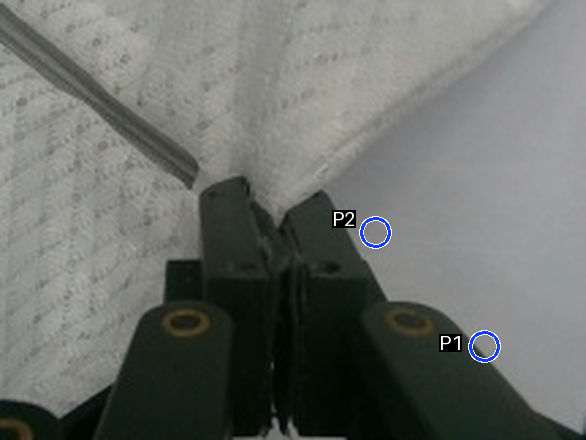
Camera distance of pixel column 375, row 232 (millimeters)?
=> ~141 mm.
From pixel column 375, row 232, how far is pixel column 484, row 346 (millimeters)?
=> ~33 mm.
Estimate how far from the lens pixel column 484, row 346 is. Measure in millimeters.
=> ~136 mm.
